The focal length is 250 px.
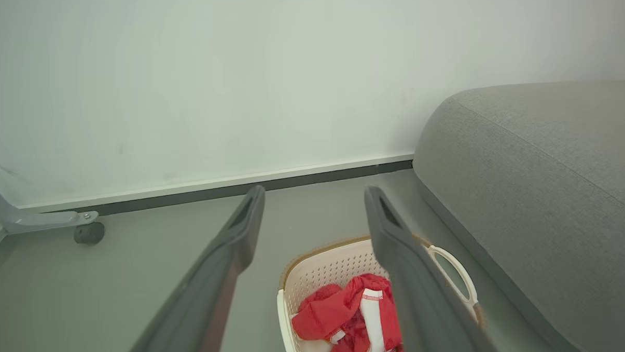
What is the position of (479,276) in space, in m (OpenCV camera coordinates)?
(0.389, 0.235, 0.566)

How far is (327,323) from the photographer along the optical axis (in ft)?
1.40

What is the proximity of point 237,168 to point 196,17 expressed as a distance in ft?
1.25

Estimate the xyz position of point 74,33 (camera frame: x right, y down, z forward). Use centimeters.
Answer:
(-46.9, -28.2, 48.1)

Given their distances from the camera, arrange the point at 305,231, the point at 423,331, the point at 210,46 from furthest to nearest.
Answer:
1. the point at 305,231
2. the point at 210,46
3. the point at 423,331

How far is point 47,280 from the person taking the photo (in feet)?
1.82

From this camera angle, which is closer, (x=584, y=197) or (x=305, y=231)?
(x=584, y=197)

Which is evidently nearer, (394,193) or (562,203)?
(562,203)

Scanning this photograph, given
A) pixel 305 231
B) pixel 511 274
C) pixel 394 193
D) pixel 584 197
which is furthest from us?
pixel 394 193

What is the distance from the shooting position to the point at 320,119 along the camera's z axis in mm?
719

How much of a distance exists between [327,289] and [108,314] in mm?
464

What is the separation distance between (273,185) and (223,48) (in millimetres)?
401

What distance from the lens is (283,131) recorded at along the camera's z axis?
71.3 centimetres

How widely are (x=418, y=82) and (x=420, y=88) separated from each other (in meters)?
0.02

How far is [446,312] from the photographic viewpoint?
6.7 centimetres

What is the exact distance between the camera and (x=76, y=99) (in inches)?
21.50

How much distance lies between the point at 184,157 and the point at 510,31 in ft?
3.19

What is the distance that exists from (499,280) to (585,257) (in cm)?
18.6

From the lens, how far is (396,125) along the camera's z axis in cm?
79.2

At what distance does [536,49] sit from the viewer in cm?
74.4

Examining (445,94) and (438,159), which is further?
(445,94)

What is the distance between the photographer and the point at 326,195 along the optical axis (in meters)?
0.80

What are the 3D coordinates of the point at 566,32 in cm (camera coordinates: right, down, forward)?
(77.3, -43.9, 73.2)
